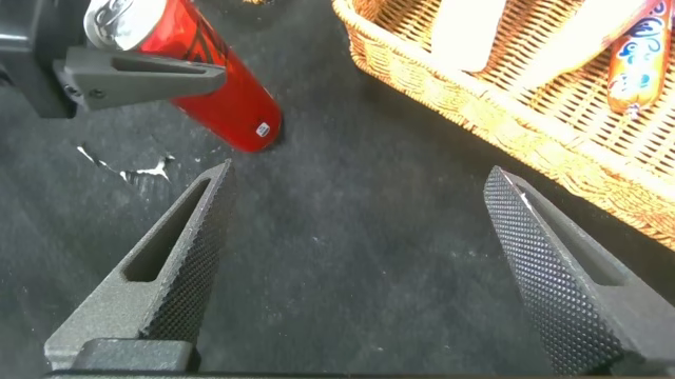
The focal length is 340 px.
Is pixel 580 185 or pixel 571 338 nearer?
pixel 571 338

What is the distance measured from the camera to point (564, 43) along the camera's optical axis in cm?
22.1

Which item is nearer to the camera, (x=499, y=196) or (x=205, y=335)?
(x=499, y=196)

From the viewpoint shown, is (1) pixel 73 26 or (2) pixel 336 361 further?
(2) pixel 336 361

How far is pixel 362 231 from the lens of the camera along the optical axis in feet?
0.890

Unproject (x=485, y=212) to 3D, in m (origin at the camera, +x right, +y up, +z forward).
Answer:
(0.111, -0.014, 0.251)

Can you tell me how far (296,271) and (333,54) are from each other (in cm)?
19.5

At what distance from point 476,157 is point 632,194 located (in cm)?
9.6

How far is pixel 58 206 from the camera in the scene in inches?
13.99

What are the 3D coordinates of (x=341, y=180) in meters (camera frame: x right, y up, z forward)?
(0.005, 0.011, 0.285)

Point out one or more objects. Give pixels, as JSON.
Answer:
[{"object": "can", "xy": [227, 95]}]

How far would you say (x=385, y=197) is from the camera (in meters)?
0.272

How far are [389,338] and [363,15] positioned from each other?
0.818 ft

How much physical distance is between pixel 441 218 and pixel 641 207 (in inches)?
4.61

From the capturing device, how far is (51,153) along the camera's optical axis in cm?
37.4

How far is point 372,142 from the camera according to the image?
28.4 cm

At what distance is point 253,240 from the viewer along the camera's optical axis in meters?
0.293

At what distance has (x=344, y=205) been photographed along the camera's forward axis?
27.9 cm
